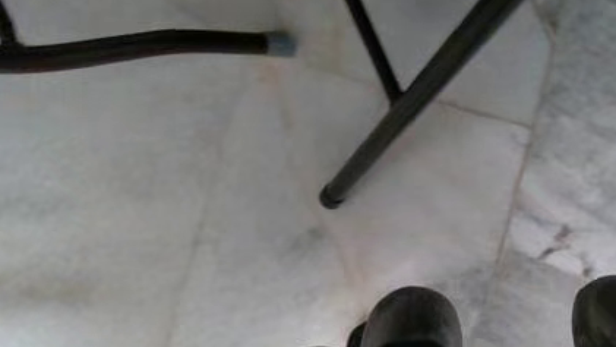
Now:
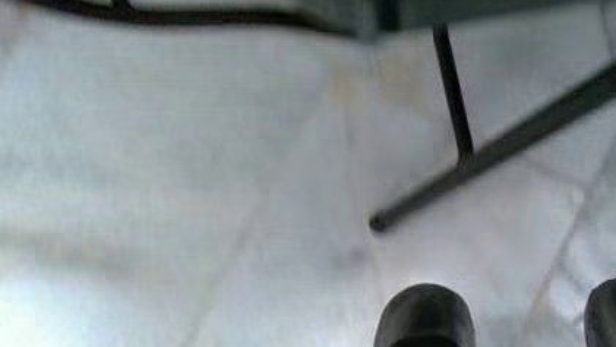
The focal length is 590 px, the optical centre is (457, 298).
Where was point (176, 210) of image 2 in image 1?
[124, 226]
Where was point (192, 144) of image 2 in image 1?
[126, 157]
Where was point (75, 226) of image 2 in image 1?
[24, 263]
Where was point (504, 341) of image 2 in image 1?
[477, 291]
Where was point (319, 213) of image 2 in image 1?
[268, 201]
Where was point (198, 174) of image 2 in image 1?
[138, 187]
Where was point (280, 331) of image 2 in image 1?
[253, 326]
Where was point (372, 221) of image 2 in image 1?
[322, 198]
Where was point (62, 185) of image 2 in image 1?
[1, 224]
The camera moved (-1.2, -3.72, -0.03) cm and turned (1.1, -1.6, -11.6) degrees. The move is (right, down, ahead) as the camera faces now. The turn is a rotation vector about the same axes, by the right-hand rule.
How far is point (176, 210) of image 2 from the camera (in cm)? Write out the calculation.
Match in image 1: (124, 226)
Lens distortion: small
Corrected for the turn = (124, 226) rotated by (-1.1, 1.6, 11.6) degrees = (166, 176)
Disparity in y = 176 − 210 = -34 px
Pixels from centre = 176 − 298 = -122 px
Depth = (focal length × move down − pixels from centre × move ahead) / disparity = (590 × (-3.72) − (-122) × (-0.03)) / (-34) = (-2194.8 − 3.66) / (-34) = -2198.46 / (-34) = 64.7 cm
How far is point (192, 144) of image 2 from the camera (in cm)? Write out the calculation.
Match in image 1: (126, 157)
Lens distortion: small
Corrected for the turn = (126, 157) rotated by (-1.1, 1.6, 11.6) degrees = (182, 110)
Disparity in y = 110 − 144 = -34 px
Pixels from centre = 110 − 298 = -188 px
Depth = (focal length × move down − pixels from centre × move ahead) / disparity = (590 × (-3.72) − (-188) × (-0.03)) / (-34) = (-2194.8 − 5.64) / (-34) = -2200.44 / (-34) = 64.7 cm
